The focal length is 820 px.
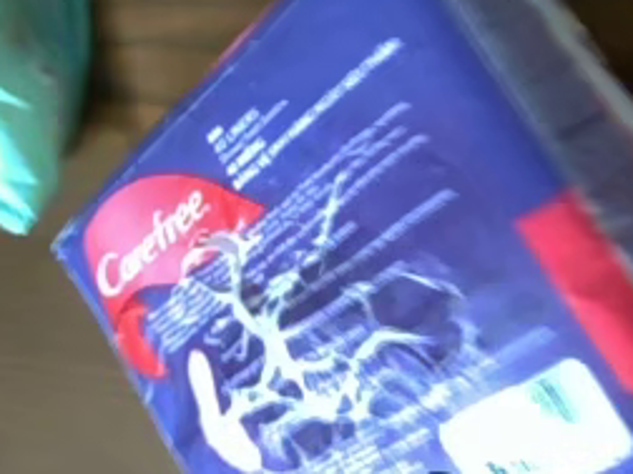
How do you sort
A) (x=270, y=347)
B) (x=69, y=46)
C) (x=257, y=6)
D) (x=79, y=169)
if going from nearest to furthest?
(x=270, y=347), (x=257, y=6), (x=69, y=46), (x=79, y=169)

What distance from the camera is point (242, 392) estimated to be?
177 millimetres

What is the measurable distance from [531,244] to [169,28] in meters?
0.15

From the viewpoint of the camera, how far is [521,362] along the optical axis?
5.66 inches

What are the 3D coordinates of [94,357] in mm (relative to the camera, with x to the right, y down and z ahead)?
(-78, 43, 294)

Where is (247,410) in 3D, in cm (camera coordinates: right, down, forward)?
(-1.5, 3.7, 17.7)

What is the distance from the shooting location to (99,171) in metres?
0.28

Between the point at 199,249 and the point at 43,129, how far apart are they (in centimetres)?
9.1

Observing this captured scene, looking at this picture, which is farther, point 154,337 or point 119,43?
point 119,43

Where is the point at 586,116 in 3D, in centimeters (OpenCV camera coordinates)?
(5.1, -2.3, 15.2)

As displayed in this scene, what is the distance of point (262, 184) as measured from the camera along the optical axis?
0.545ft

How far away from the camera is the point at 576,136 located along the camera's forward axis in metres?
0.15

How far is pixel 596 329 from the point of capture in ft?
0.45

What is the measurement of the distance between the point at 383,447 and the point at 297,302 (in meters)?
0.03

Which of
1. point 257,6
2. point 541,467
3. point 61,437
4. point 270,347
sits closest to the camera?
point 541,467

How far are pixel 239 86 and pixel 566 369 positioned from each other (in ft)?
0.28

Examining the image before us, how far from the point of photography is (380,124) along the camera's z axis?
0.496ft

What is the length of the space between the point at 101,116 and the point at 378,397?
0.15 meters

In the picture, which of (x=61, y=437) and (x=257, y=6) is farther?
(x=61, y=437)

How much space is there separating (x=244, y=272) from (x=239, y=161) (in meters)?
0.02

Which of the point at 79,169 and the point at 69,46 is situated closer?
the point at 69,46

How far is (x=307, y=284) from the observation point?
0.536 feet

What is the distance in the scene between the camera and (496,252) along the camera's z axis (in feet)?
0.47
